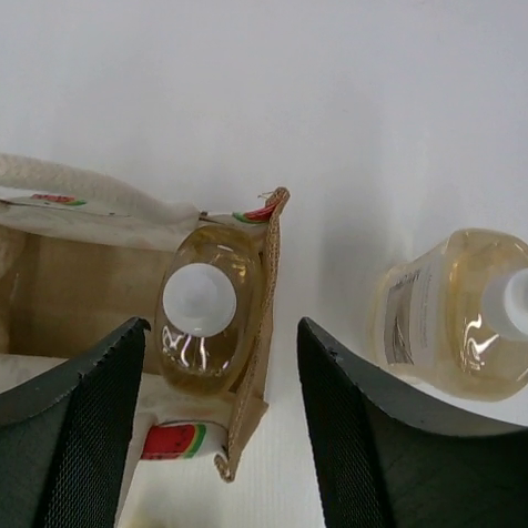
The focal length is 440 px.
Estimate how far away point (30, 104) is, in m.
0.40
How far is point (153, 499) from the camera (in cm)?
33.2
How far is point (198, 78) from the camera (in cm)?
39.8
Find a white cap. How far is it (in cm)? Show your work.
Position in the image: (203, 318)
Endpoints: (162, 300), (235, 300)
Size in the image = 235 − 162 = 73 px
Real size ≈ 3.1 cm
Distance = focal length × real size / size in the image = 440 × 3.1 / 73 = 18.7 cm
